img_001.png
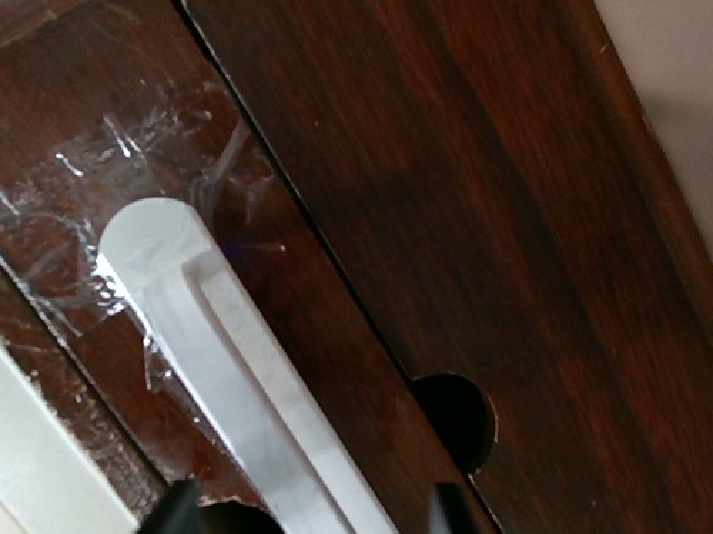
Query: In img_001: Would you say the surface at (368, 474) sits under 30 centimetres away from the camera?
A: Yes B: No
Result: A
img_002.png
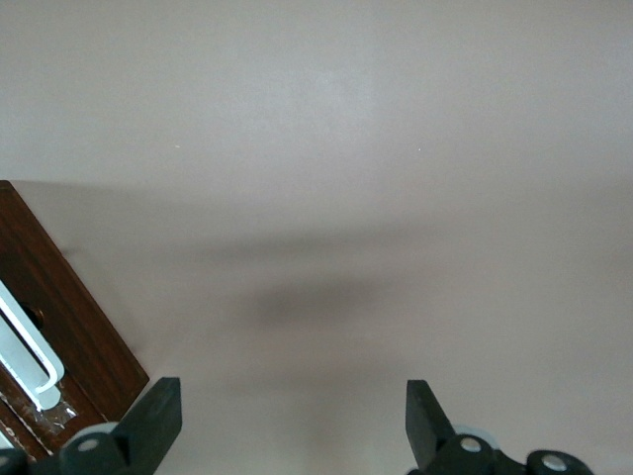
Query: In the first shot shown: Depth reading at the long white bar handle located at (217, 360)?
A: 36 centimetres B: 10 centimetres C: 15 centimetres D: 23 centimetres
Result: C
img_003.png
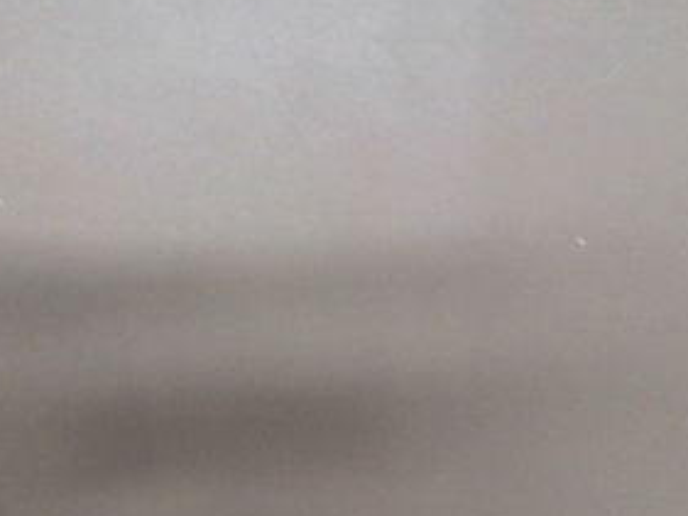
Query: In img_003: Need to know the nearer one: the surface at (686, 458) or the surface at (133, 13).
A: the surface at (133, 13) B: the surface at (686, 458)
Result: A
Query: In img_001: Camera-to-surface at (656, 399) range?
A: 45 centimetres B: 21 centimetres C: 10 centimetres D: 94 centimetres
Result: B
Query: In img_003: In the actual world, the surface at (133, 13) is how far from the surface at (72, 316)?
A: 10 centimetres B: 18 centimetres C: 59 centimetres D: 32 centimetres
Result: B
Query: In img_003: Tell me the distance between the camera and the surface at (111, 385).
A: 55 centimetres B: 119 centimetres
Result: A
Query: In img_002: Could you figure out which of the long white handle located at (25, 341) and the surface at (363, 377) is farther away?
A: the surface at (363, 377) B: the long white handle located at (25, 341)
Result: A
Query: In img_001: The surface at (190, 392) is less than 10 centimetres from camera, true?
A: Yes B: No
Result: B
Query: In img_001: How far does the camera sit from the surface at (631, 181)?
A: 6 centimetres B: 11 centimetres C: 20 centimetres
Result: C
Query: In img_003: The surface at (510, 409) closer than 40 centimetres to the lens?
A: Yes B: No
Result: B
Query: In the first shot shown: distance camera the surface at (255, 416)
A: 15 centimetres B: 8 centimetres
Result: A
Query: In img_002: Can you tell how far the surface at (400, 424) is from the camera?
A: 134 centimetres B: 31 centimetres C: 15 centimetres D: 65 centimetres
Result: D
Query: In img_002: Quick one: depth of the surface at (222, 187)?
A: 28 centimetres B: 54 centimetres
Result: B
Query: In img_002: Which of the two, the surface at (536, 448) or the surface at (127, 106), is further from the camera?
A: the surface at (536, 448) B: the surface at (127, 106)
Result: A
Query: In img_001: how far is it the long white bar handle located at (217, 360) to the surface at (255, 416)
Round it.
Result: 2 centimetres
